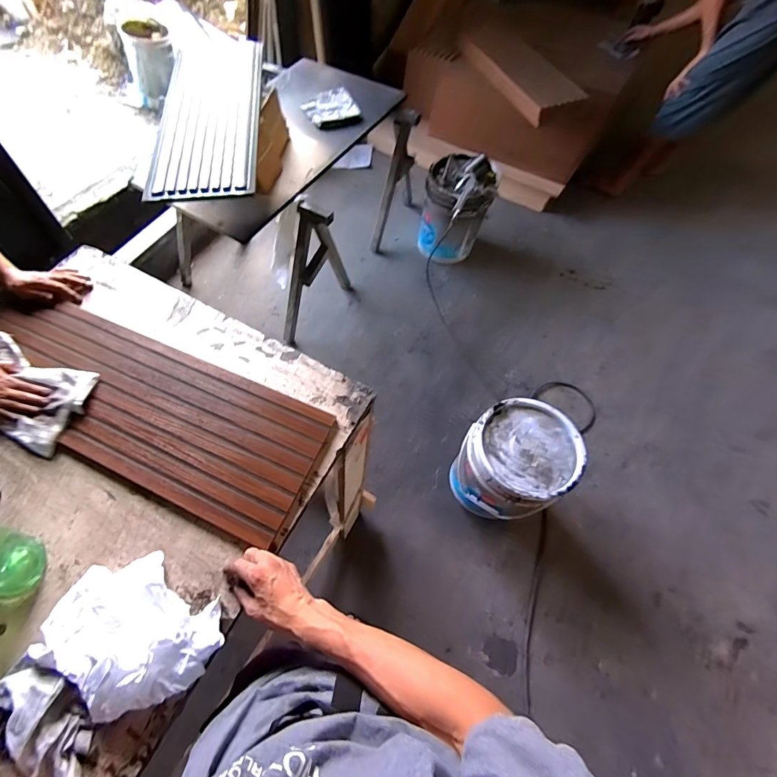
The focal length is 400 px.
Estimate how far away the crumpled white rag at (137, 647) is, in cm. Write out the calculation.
Edges: (215, 599), (98, 723)
True size: about 23.1 cm
Size in the image = sqrt((215 - 98)^2 + (723 - 599)^2) = 170 px
Distance from the camera = focal length * true size / size in the image = 400 * 23.1 / 170 = 54.4 cm
